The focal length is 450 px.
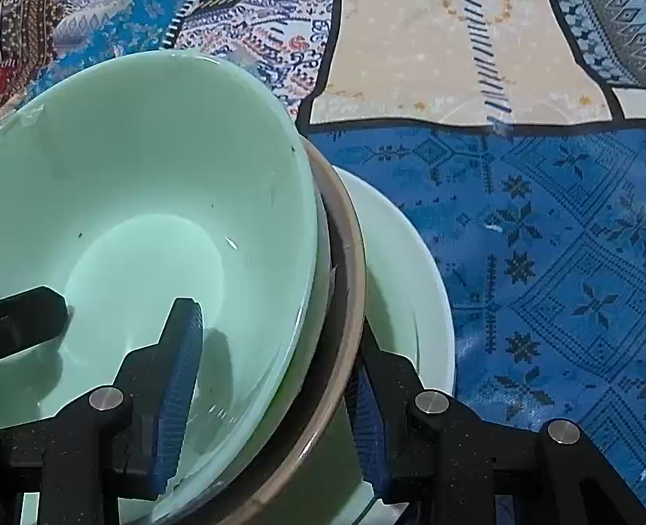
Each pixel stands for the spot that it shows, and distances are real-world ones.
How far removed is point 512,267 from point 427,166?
2.45 inches

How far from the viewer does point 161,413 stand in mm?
75

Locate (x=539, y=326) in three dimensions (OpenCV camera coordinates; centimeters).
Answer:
(8.1, 2.6, 15.5)

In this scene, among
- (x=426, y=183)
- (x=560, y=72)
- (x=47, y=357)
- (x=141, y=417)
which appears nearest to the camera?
(x=141, y=417)

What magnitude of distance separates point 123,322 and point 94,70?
0.285 ft

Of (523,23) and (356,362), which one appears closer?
(356,362)

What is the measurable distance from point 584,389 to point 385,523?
8.0 centimetres

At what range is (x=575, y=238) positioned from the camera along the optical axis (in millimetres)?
170

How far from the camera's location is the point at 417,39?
269mm

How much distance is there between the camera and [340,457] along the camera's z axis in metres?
0.121

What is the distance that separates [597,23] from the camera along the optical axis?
243mm

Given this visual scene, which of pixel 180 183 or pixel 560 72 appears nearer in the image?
pixel 180 183

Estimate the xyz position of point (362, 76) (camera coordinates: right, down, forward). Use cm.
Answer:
(2.6, -11.3, 26.1)

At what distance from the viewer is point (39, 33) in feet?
2.381

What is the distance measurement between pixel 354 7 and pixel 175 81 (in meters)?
0.230

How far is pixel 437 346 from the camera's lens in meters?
0.136

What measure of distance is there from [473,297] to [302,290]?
0.346 ft

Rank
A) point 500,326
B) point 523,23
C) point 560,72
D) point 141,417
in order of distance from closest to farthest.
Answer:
point 141,417, point 500,326, point 560,72, point 523,23

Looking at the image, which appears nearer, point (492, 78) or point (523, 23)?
point (492, 78)

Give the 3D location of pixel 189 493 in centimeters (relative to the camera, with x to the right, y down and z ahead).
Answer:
(-2.3, 4.4, 7.4)

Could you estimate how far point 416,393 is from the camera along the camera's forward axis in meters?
0.087

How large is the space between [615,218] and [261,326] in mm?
157

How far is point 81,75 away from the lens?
0.423 ft
